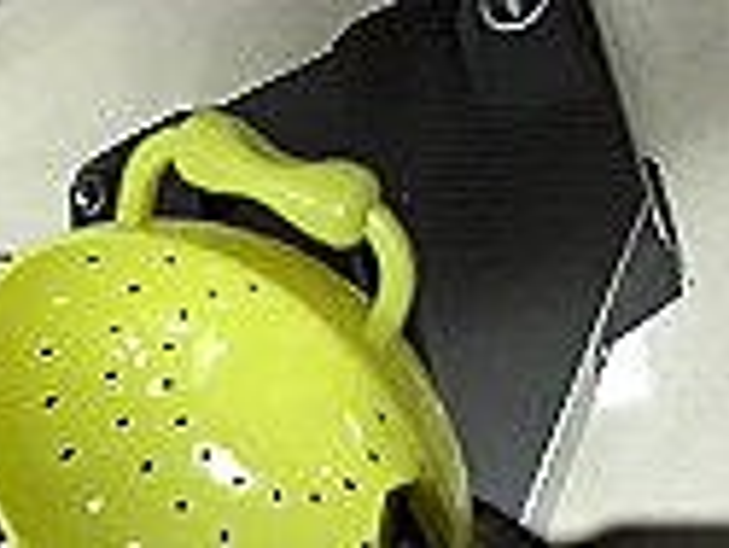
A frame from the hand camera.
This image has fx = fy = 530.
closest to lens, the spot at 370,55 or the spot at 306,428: the spot at 306,428
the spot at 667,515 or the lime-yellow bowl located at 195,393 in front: the lime-yellow bowl located at 195,393
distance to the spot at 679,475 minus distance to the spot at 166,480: 49.2cm
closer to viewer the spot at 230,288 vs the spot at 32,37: the spot at 230,288
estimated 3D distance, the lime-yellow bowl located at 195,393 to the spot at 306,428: 3.7cm
